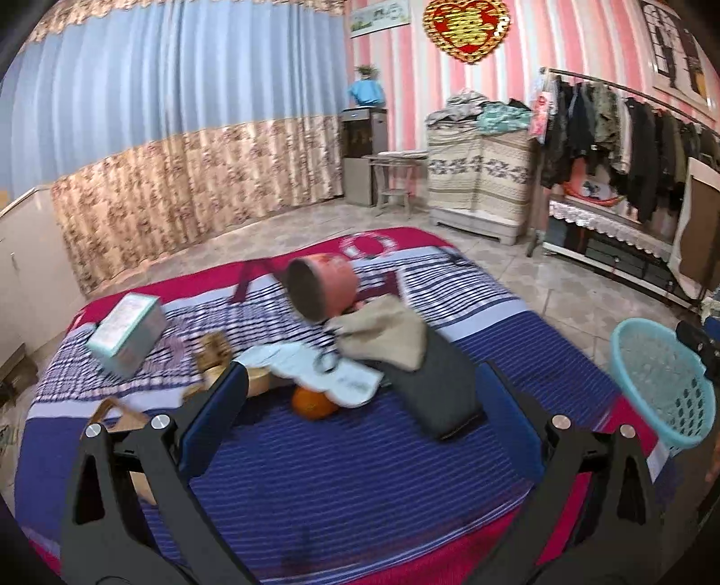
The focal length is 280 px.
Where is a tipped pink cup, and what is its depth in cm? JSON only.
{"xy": [322, 288], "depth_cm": 28.9}
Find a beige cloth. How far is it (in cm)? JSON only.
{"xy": [387, 335], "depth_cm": 25.5}
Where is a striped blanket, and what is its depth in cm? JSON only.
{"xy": [342, 455], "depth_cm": 18.3}
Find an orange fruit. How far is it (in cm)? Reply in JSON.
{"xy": [314, 403], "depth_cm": 20.9}
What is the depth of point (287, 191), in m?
2.559
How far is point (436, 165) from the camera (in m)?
1.905
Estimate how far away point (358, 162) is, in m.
2.580
